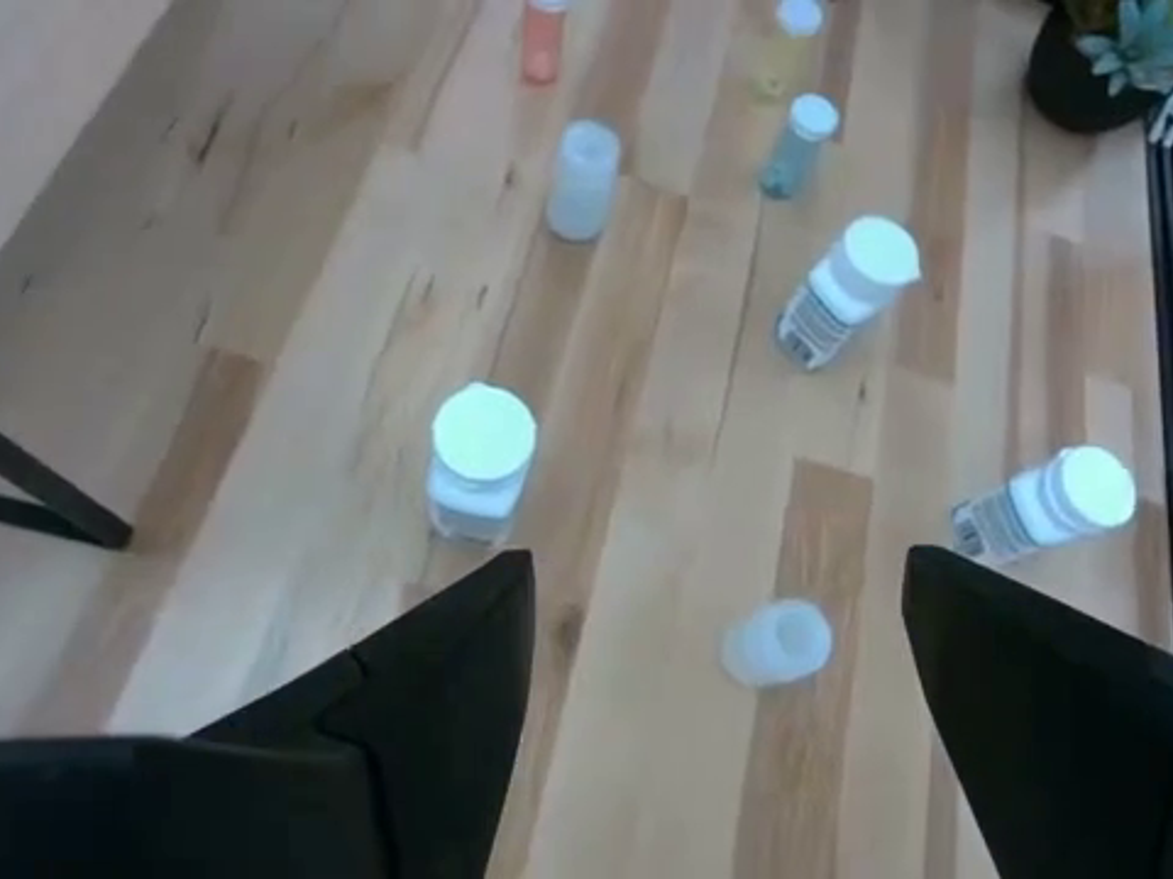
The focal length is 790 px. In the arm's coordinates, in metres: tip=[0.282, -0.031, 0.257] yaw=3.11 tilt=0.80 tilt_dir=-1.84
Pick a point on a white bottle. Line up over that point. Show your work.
White bottle: pixel (871, 264)
Spot straight below the gripper: (531, 735)
Error right in the image ≈ 0.139 m
Error up in the image ≈ 0.204 m
Image right, in the arm's axes = (cos(yaw), sin(yaw)) = (cos(3.11), sin(3.11)) = (-1.000, 0.032)
Image up, in the arm's axes = (-sin(yaw), cos(yaw)) = (-0.032, -1.000)
Move = error right × image right + error up × image up = 0.139 × (-1.000, 0.032) + 0.204 × (-0.032, -1.000) = (-0.146, -0.200) m
New position = tip + move = (0.282, -0.031) + (-0.146, -0.200) = (0.136, -0.231) m
Distance to move = √((-0.146)² + (-0.200)²) = 0.248 m
Lined up already (within 0.02 m)? 0.248 ≥ 0.02, so no
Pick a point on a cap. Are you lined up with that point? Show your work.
Cap: pixel (485, 426)
Spot straight below the gripper: (531, 735)
Error right in the image ≈ -0.032 m
Error up in the image ≈ 0.104 m
Image right, in the arm's axes = (cos(yaw), sin(yaw)) = (cos(3.11), sin(3.11)) = (-1.000, 0.032)
Image up, in the arm's axes = (-sin(yaw), cos(yaw)) = (-0.032, -1.000)
Move = error right × image right + error up × image up = -0.032 × (-1.000, 0.032) + 0.104 × (-0.032, -1.000) = (0.029, -0.105) m
New position = tip + move = (0.282, -0.031) + (0.029, -0.105) = (0.311, -0.136) m
Distance to move = √(0.029² + (-0.105)²) = 0.109 m
Lined up (within 0.02 m)? 0.109 ≥ 0.02, so no
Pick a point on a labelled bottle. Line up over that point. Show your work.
Labelled bottle: pixel (812, 118)
Spot straight below the gripper: (531, 735)
Error right in the image ≈ 0.127 m
Error up in the image ≈ 0.314 m
Image right, in the arm's axes = (cos(yaw), sin(yaw)) = (cos(3.11), sin(3.11)) = (-1.000, 0.032)
Image up, in the arm's axes = (-sin(yaw), cos(yaw)) = (-0.032, -1.000)
Move = error right × image right + error up × image up = 0.127 × (-1.000, 0.032) + 0.314 × (-0.032, -1.000) = (-0.137, -0.310) m
New position = tip + move = (0.282, -0.031) + (-0.137, -0.310) = (0.145, -0.341) m
Distance to move = √((-0.137)² + (-0.310)²) = 0.339 m
Lined up already (within 0.02 m)? 0.339 ≥ 0.02, so no
